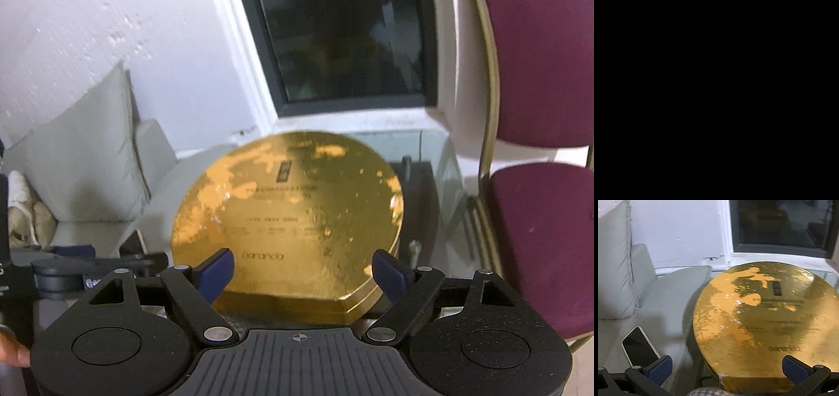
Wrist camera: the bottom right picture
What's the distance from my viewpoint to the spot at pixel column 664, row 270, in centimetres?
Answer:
I'd say 74.8 cm.
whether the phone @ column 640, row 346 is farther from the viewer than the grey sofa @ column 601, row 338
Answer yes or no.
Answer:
No.
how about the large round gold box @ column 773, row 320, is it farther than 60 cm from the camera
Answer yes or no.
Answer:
No.
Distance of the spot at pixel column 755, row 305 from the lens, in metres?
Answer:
That's 0.358 m.
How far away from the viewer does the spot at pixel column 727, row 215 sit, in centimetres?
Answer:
Close to 62.9 cm.
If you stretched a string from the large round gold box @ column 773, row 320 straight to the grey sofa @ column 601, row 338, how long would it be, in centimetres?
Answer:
The distance is about 62.7 cm.
